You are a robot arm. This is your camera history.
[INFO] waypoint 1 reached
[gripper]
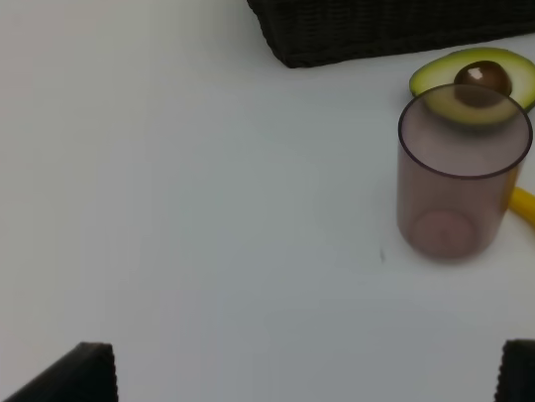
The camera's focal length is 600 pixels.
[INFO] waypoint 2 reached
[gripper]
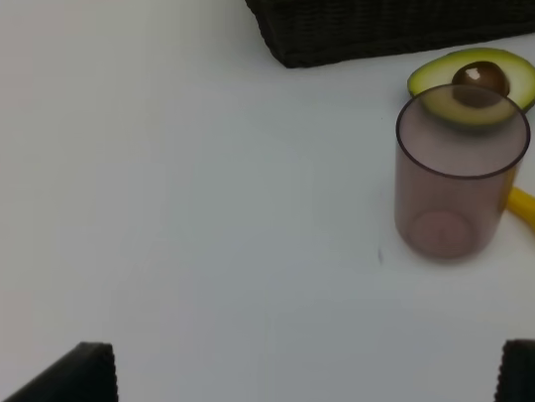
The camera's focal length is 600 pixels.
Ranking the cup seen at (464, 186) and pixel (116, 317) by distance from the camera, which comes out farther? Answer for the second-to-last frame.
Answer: pixel (116, 317)
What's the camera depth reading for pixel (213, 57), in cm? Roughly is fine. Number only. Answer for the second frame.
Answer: 50
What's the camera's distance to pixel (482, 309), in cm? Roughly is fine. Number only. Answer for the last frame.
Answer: 35
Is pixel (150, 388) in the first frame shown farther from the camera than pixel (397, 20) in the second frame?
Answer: no
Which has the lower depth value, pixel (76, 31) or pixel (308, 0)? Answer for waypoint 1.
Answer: pixel (308, 0)
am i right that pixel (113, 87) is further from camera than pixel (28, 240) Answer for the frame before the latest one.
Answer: yes
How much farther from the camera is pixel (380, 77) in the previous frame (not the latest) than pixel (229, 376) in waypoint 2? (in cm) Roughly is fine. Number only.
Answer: 13
